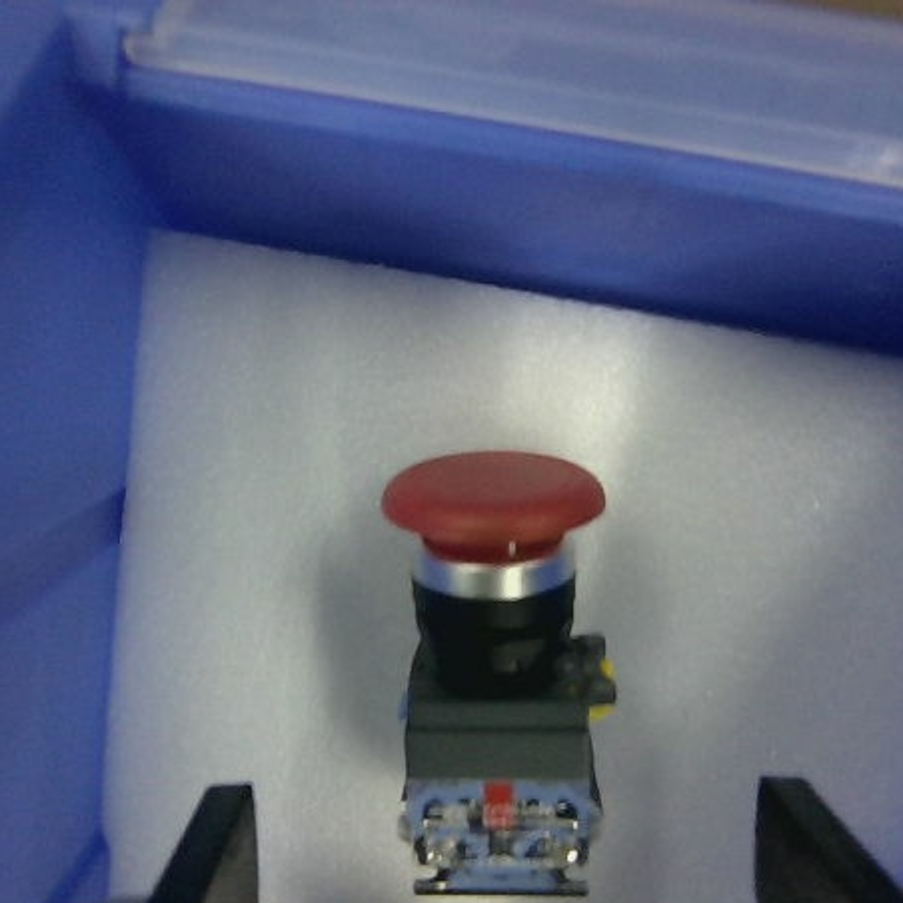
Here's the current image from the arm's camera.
The camera is separated from the red button at (494, 602) by 15.7 cm.
In image space, the end effector points at the red button at (494, 602) after moving up.
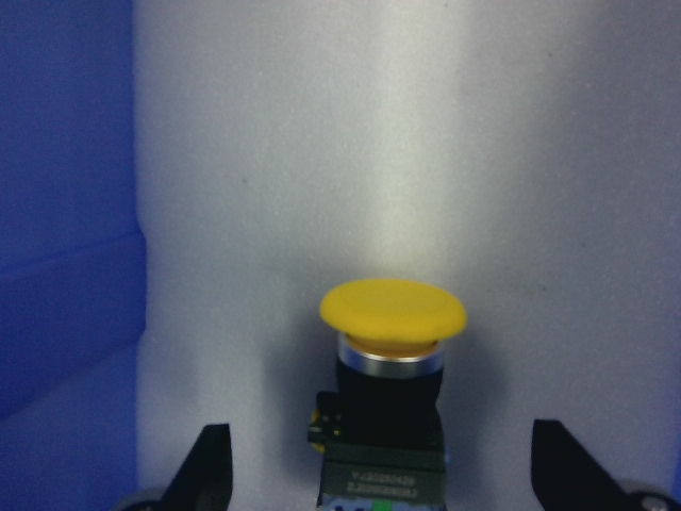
The camera is separated from the yellow-capped push-button at (391, 373) by 12.7 cm.
In image space, the end effector points at the yellow-capped push-button at (391, 373) after moving up.
